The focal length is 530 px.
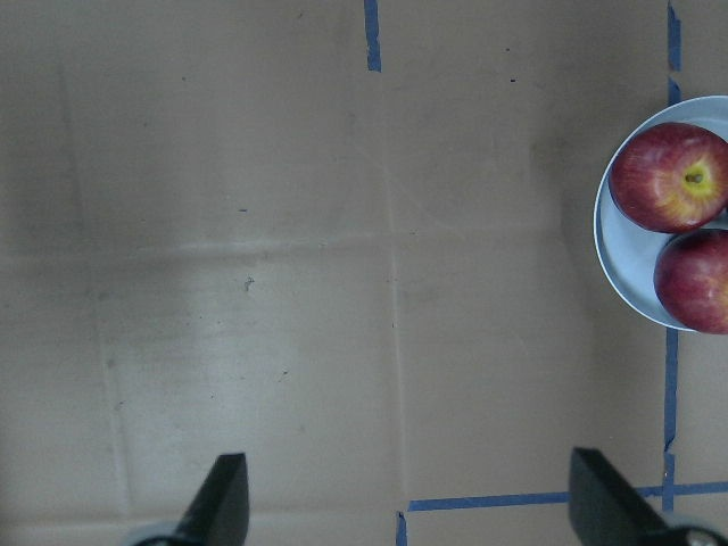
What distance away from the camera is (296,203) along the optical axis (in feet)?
1.411

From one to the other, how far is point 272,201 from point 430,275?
14.4 centimetres

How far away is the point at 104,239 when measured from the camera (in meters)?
0.435

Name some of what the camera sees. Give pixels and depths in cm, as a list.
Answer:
- plate (620,270): 42.7 cm

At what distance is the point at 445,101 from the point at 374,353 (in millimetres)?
214

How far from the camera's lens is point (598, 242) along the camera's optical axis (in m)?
0.417

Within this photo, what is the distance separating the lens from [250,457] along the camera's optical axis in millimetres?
460

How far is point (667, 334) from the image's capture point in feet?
1.452

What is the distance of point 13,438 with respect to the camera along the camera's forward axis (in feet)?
1.507

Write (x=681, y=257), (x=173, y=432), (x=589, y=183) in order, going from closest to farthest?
(x=681, y=257)
(x=589, y=183)
(x=173, y=432)

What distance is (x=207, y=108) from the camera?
42.1 centimetres

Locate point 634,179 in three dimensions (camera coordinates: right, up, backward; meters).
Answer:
(0.186, 0.064, -0.371)

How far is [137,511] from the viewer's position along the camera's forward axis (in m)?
0.468

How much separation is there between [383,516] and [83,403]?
0.281 meters

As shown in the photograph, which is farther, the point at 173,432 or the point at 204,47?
the point at 173,432

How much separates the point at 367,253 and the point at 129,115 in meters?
0.222

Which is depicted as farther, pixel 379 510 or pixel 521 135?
pixel 379 510

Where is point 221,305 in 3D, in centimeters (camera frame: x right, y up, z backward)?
(-12.6, -3.0, -44.2)
